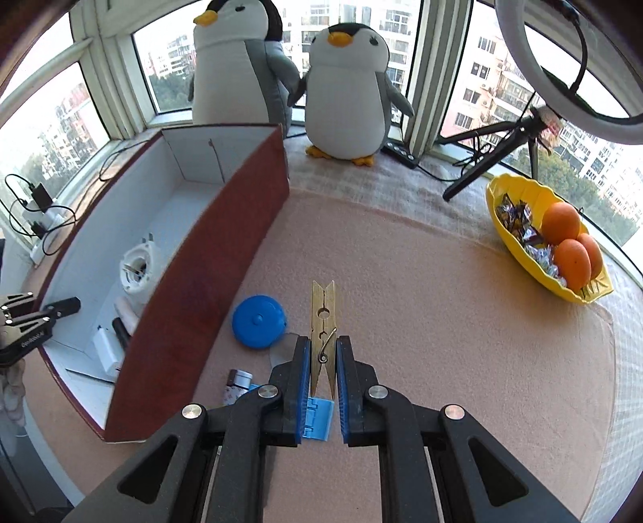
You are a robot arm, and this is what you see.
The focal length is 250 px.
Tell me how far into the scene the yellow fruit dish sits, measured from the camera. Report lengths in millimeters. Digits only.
287
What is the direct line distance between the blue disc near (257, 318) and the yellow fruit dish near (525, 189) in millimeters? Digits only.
439
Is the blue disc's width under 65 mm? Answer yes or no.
yes
